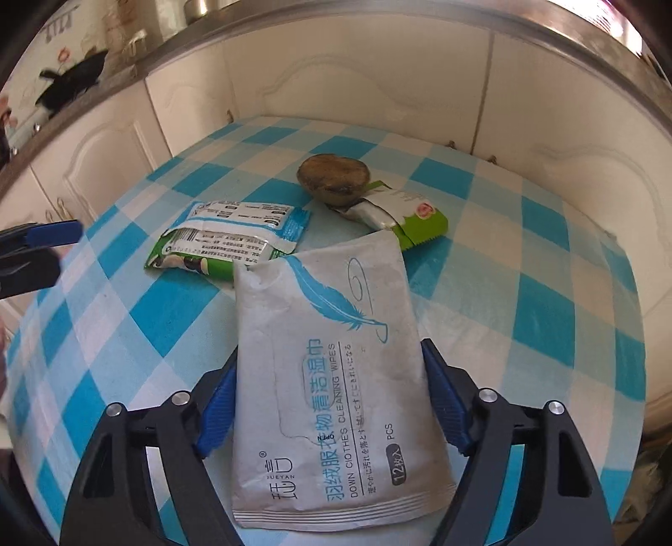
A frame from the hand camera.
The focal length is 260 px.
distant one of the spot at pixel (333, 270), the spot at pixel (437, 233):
the spot at pixel (437, 233)
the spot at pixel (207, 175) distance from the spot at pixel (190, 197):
4.0 cm
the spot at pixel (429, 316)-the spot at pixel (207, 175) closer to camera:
the spot at pixel (429, 316)
